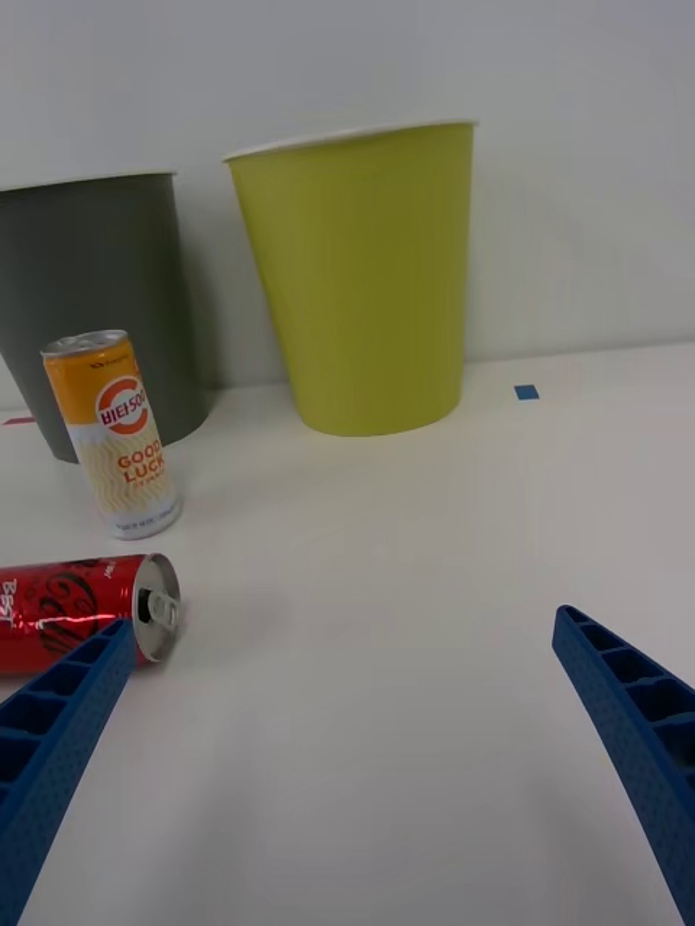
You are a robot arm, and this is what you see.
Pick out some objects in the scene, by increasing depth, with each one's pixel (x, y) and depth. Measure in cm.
- red soda can: [47, 611], 25.8 cm
- orange and white can: [99, 391], 34.2 cm
- yellow-green bin: [359, 240], 41.5 cm
- dark gray bin: [77, 256], 44.0 cm

